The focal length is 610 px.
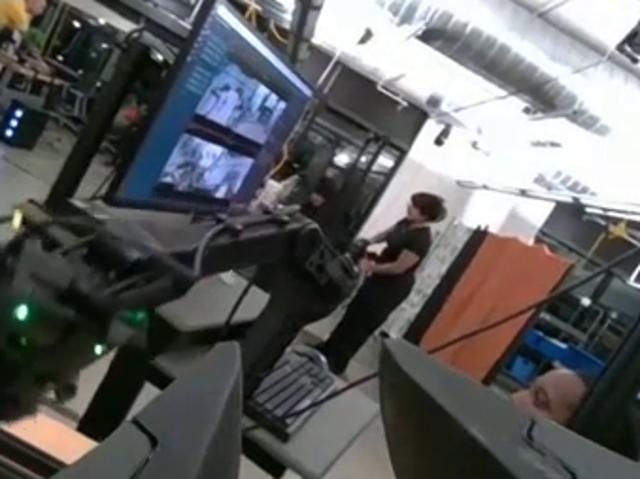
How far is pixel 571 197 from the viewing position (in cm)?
515.0

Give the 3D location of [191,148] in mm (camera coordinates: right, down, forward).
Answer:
(-283, -200, 1318)

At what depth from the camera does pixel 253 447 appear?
1.024 meters

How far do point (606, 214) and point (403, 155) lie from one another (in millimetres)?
1661

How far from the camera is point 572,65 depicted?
420.7 centimetres

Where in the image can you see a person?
(397,276)

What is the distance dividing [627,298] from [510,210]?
42.75 inches

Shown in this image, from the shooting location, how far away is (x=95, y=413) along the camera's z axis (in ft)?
3.710

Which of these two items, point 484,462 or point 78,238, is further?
point 78,238

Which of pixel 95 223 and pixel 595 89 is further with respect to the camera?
pixel 595 89

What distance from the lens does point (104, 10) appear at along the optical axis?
500.8 centimetres

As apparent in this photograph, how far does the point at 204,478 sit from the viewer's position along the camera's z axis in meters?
0.067

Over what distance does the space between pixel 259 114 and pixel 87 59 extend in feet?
13.664

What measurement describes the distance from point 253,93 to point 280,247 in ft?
2.957

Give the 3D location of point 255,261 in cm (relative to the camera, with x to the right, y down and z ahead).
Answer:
(-6.2, 2.1, 57.6)

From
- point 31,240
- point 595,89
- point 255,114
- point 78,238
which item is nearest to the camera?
point 31,240

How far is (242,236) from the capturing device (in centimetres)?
55.7

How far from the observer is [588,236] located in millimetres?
5144
